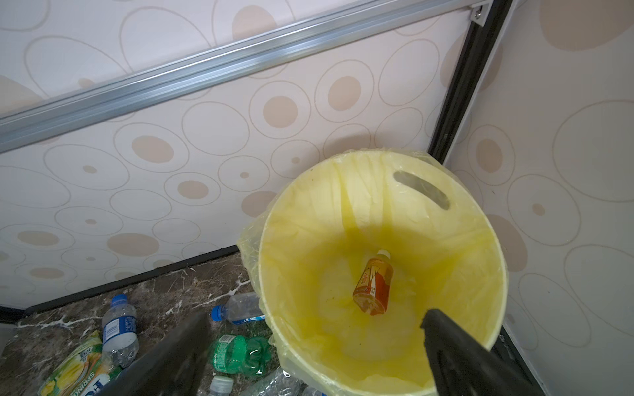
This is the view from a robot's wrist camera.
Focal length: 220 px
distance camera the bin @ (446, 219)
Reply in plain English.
Maybe 30.9 centimetres.
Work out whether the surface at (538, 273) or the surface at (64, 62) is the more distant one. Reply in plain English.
It's the surface at (538, 273).
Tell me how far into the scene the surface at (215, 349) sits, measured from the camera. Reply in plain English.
43.5 centimetres from the camera.
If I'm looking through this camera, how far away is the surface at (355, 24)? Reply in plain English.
27.8 centimetres or so.
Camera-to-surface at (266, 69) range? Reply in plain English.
That's 31.8 centimetres.
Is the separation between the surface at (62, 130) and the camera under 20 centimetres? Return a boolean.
false
